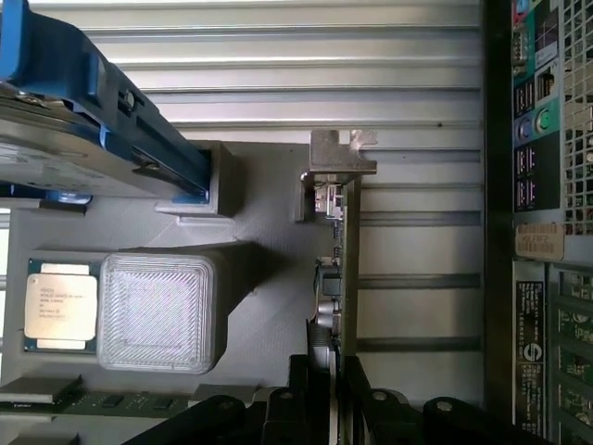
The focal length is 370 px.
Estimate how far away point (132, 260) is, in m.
0.083
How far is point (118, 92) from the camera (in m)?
0.093
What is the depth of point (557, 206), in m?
0.171
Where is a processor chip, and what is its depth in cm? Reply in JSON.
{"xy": [60, 301], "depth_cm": 20.8}
